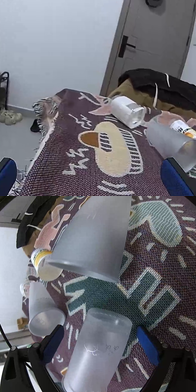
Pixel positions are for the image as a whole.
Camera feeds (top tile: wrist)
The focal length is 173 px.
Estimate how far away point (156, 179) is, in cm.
29.0
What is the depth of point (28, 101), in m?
1.901
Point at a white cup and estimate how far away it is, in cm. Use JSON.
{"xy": [126, 108], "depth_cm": 48.0}
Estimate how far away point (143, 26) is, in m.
1.618
